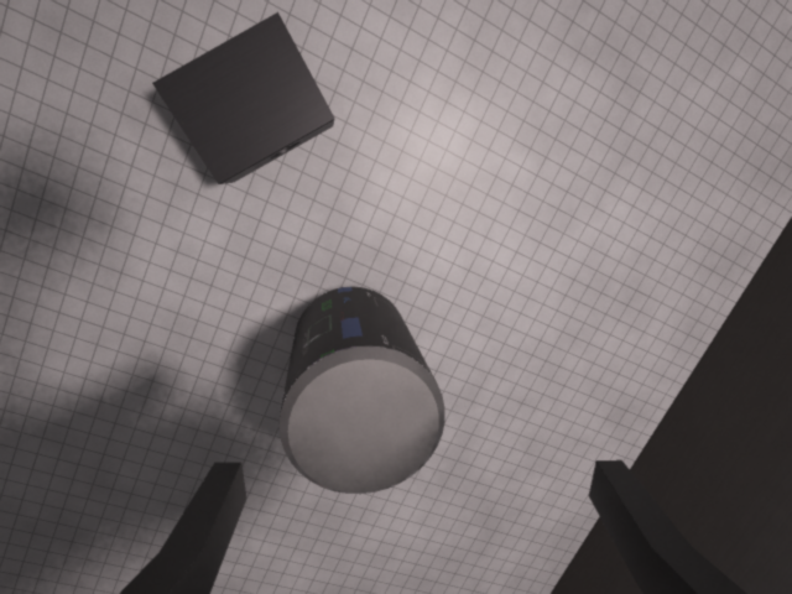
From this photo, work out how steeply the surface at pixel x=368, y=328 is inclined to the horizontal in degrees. 90°
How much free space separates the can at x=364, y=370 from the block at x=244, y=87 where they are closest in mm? 84 millimetres
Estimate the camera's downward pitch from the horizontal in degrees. 72°
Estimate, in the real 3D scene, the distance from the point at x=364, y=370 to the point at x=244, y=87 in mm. 148 millimetres
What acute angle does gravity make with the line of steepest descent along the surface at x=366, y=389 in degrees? 90°
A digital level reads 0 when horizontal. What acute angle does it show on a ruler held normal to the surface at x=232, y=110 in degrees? 90°
